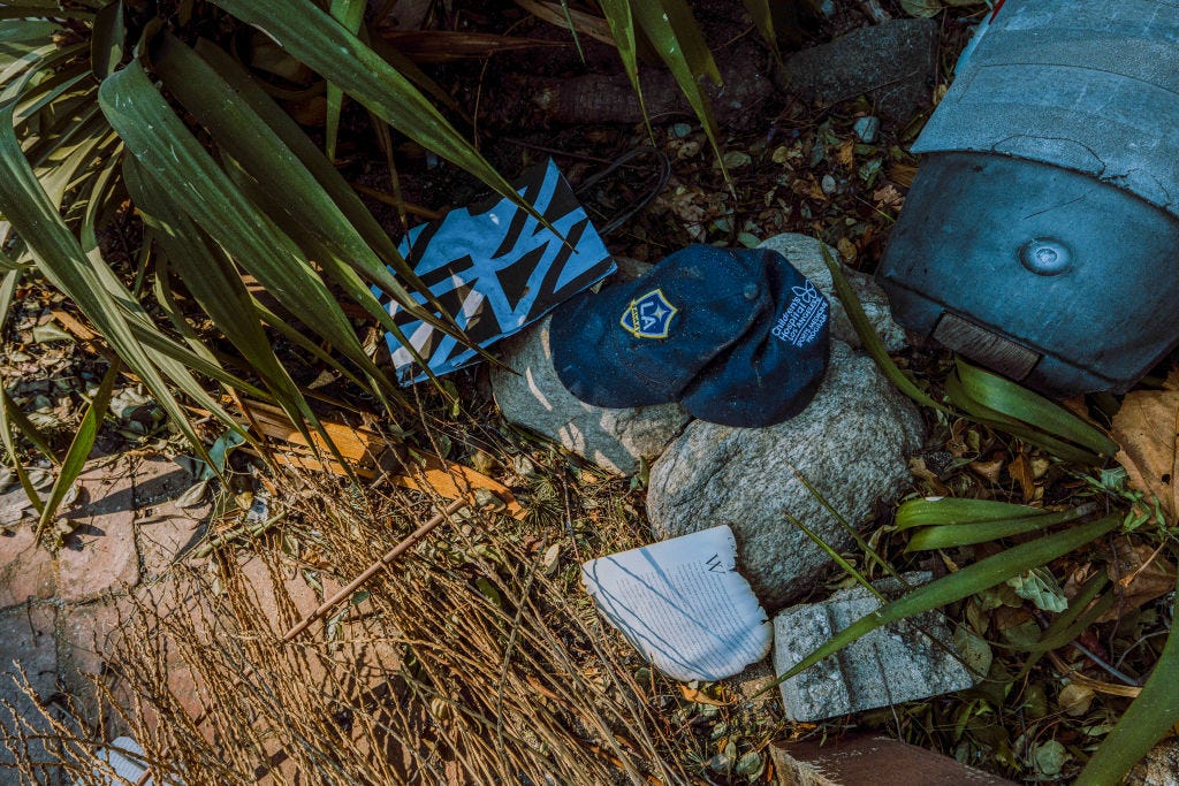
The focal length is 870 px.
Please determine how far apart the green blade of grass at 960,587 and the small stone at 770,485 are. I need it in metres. 0.183 m.
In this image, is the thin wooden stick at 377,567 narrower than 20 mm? Yes.
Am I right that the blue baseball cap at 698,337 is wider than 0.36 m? No.
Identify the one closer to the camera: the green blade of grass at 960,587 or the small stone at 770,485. The green blade of grass.
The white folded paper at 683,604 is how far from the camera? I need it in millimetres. 814 mm.
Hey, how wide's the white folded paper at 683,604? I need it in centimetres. 14.5 cm.
